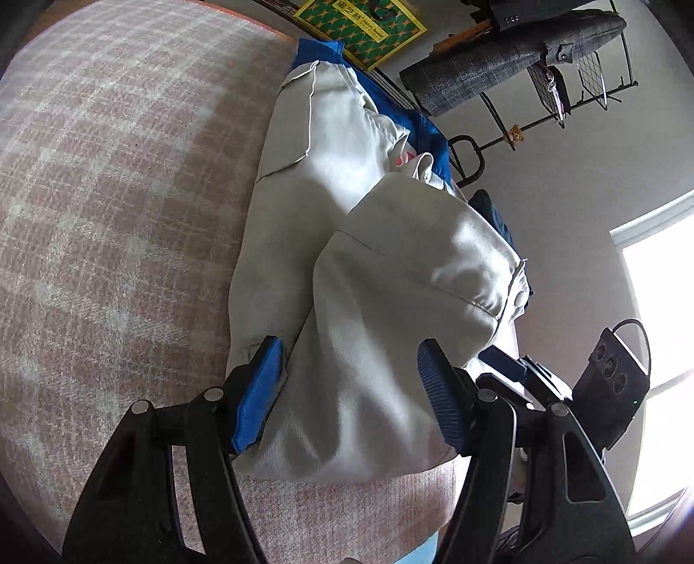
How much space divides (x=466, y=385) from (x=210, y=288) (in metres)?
0.126

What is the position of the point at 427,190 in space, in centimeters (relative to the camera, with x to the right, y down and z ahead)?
(4.2, -4.5, 13.3)

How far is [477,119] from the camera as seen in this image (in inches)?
45.82

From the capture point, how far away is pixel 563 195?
103.8cm

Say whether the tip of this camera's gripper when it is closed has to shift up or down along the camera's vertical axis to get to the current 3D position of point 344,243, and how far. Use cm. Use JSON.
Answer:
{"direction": "up", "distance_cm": 5.1}

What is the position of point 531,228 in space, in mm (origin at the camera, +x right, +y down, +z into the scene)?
(968, -241, 1161)

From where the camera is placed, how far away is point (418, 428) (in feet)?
0.465

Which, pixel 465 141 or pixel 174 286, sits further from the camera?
pixel 465 141

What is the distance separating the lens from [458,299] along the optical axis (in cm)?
13.4

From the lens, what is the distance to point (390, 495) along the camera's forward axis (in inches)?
6.20

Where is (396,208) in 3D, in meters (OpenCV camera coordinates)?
(0.025, -0.035, 0.135)

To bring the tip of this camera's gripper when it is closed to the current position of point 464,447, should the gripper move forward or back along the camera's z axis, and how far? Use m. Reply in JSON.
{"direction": "back", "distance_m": 0.069}

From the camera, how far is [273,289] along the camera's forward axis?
129 mm

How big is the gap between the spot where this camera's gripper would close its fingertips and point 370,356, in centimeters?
1.5

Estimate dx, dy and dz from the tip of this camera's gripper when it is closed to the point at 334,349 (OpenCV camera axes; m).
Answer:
(-0.006, 0.002, -0.004)

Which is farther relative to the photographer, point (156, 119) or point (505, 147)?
point (505, 147)

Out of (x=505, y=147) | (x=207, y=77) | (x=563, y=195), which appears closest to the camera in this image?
(x=207, y=77)

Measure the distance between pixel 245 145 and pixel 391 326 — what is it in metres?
0.161

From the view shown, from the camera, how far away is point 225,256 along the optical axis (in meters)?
0.138

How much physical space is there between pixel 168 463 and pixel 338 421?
0.270ft

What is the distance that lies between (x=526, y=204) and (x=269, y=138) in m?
1.497

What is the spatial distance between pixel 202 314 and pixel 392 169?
20.4 cm

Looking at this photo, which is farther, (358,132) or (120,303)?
(358,132)

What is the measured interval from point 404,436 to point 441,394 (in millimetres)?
75

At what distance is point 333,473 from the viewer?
0.369ft

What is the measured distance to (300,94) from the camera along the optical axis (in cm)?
16.9

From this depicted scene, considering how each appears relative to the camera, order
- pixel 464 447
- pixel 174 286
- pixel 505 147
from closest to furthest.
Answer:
pixel 464 447
pixel 174 286
pixel 505 147
